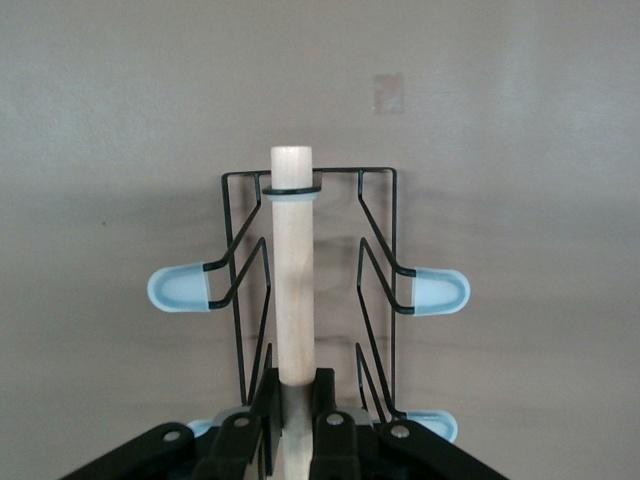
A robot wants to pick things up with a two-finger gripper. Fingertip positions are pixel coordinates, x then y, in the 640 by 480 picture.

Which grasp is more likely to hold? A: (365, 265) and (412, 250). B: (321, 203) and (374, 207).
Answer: A

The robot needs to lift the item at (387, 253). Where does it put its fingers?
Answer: [[358, 249], [410, 250]]

